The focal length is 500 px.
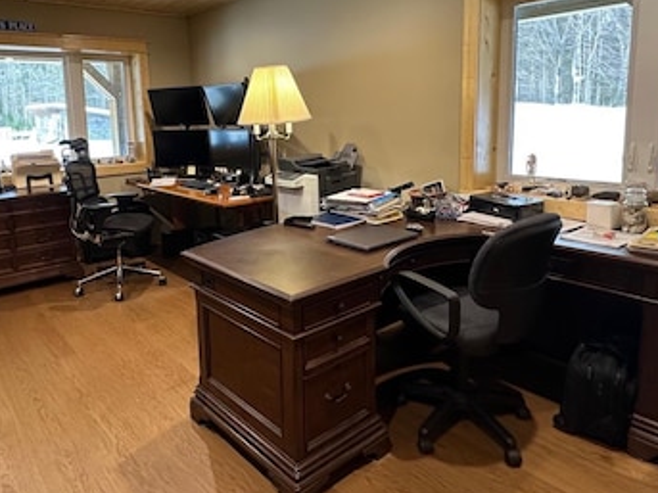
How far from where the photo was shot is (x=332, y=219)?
8.54ft

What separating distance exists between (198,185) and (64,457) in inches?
94.8

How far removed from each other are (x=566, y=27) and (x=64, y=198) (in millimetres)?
3796

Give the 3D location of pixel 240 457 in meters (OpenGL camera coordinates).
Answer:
(-0.38, -0.85, -2.16)

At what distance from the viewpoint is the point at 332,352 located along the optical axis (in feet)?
6.34

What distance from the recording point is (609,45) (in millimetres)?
2619

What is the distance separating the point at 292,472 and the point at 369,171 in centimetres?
224

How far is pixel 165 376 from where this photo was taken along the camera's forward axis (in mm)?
2727

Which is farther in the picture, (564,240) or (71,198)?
(71,198)

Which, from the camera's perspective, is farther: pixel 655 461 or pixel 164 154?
pixel 164 154

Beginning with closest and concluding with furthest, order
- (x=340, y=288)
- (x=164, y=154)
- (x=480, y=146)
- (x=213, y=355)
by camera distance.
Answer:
(x=340, y=288), (x=213, y=355), (x=480, y=146), (x=164, y=154)

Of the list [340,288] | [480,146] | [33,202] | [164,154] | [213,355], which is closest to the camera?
[340,288]

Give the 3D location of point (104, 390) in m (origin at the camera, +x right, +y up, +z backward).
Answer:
(-1.18, -0.73, -2.59)

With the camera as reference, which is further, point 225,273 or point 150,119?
point 150,119

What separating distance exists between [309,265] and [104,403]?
4.40ft

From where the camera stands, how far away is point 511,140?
311 cm

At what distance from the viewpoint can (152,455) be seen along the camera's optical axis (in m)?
2.15

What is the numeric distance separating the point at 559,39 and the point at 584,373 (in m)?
1.72

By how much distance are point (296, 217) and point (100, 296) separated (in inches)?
81.1

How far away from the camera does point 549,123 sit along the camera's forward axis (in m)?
2.92

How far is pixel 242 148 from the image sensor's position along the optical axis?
3.99 m

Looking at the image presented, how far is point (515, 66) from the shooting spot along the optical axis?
297cm

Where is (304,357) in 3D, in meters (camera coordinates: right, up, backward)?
(-0.10, -0.38, -1.83)
